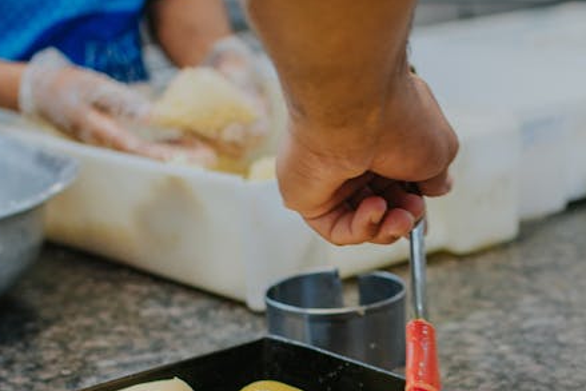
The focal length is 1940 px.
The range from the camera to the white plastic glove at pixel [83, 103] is 1.874 m.
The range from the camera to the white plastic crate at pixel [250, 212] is 1.706 m.
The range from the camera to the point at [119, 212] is 1.851 m.
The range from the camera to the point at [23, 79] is 1.929 m.
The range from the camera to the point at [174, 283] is 1.846 m.
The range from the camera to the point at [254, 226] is 1.711 m.
